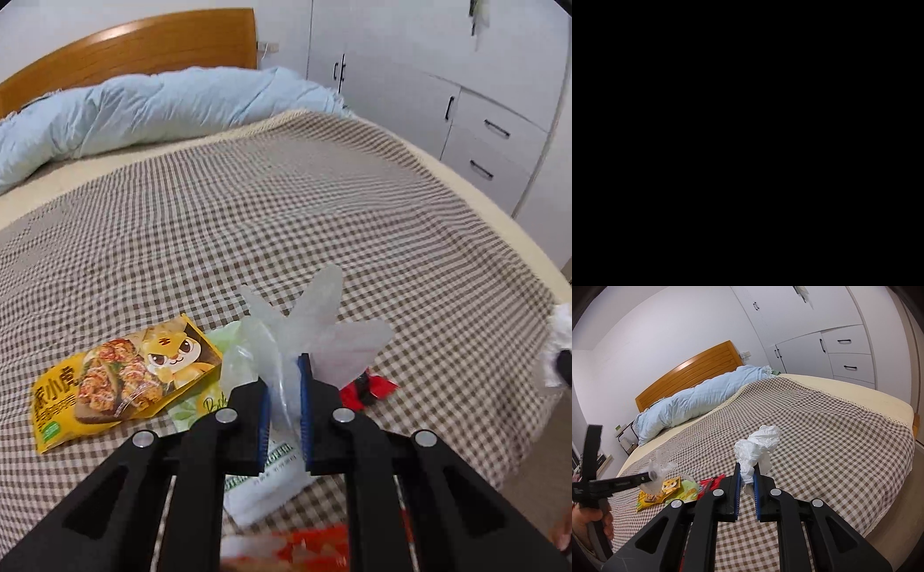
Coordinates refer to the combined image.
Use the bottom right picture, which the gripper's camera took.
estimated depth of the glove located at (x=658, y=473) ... 21 centimeters
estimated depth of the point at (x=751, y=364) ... 195 centimeters
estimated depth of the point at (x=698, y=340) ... 160 centimeters
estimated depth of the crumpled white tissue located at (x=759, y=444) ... 12 centimeters
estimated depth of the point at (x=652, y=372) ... 158 centimeters
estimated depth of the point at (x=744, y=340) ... 177 centimeters
